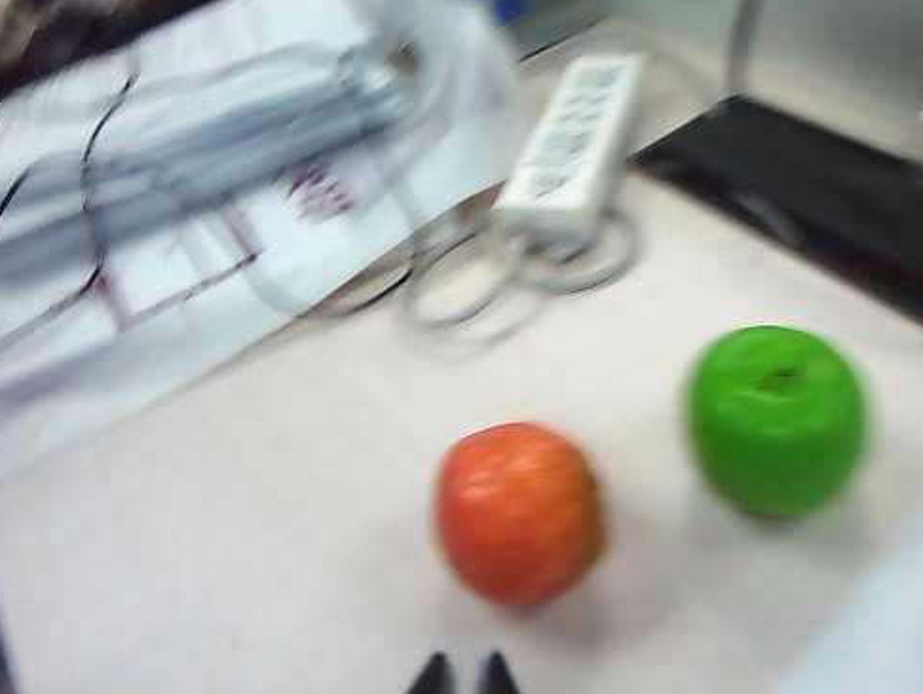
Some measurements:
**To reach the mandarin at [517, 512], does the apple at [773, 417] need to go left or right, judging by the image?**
left

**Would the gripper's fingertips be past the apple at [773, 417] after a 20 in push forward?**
yes

